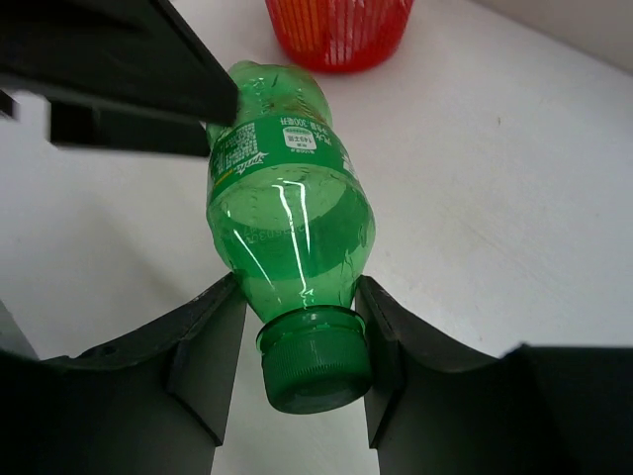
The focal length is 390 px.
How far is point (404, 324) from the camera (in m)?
0.095
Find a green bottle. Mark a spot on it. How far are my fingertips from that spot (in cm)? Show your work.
Where the fingertips would meet: pixel (300, 286), depth ~ 14.9 cm
Green bottle: pixel (291, 217), depth ~ 12.4 cm
Ahead = object depth - fingertip depth = 12.4 - 14.9 = -2.5 cm
Right of the fingertips ~ -0.2 cm
Down from the fingertips ~ -2.5 cm
Straight-line distance = sqrt(ahead**2 + right**2 + down**2) = sqrt((-2.5)**2 + (-0.2)**2 + (-2.5)**2) = 3.5 cm
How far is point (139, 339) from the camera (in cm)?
8.4
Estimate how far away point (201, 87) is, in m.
0.130
